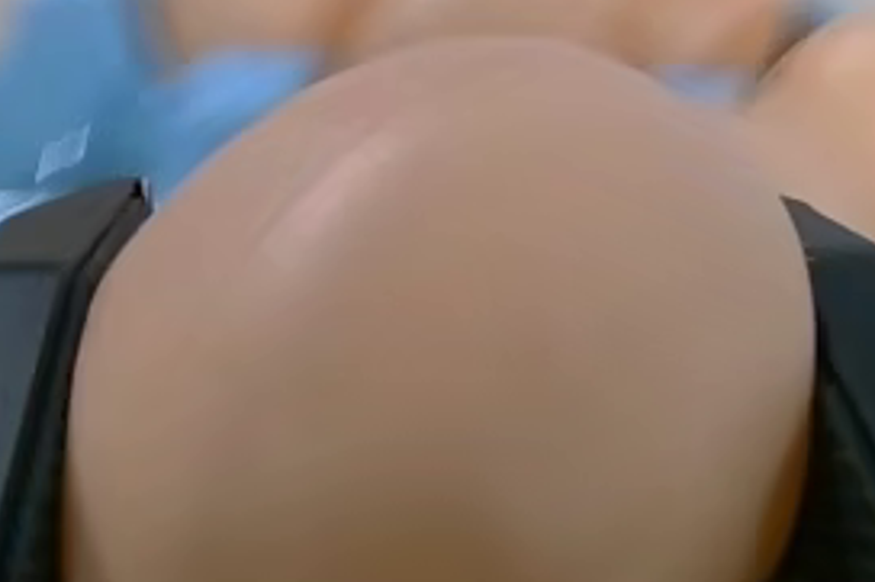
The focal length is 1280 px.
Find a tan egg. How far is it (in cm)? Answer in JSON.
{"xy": [432, 483], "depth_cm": 6.0}
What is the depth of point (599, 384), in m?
0.06
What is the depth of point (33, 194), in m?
0.19
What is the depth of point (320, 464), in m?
0.06
